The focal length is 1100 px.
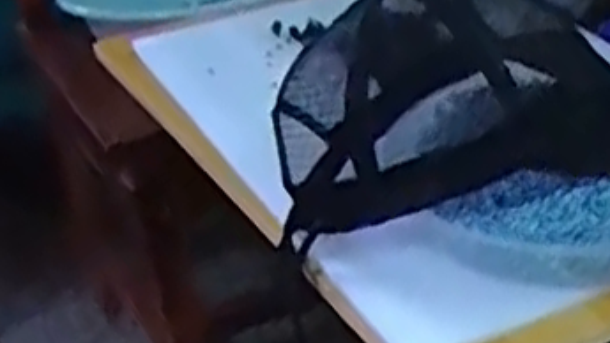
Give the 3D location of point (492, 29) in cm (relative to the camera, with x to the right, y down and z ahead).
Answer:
(11.3, -8.6, 66.3)

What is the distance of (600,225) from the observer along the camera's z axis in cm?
58.7

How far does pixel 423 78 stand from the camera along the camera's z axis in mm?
696

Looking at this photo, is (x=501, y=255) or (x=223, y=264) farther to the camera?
(x=223, y=264)

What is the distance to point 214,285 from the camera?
1.269 metres

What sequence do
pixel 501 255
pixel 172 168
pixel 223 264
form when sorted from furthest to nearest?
pixel 223 264, pixel 172 168, pixel 501 255

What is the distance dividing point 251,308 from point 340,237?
0.698 meters

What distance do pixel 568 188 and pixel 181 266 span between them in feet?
2.303

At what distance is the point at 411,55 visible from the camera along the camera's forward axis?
2.170 feet

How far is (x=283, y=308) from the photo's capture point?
131.4cm

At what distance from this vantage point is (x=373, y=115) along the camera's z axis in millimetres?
665

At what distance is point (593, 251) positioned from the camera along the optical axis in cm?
57.3

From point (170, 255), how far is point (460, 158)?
667 mm

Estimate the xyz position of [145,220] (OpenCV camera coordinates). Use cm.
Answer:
(-16.7, 5.2, 119.1)

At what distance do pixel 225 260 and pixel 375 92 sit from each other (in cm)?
63.9

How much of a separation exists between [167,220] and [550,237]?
0.669m

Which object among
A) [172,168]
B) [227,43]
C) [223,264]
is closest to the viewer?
[227,43]

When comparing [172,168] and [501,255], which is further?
[172,168]

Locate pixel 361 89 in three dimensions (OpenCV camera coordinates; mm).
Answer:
(32, -47, 627)

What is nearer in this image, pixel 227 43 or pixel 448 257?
pixel 448 257

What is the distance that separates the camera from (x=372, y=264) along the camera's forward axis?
624mm

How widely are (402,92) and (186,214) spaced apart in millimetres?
536

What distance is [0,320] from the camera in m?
1.490
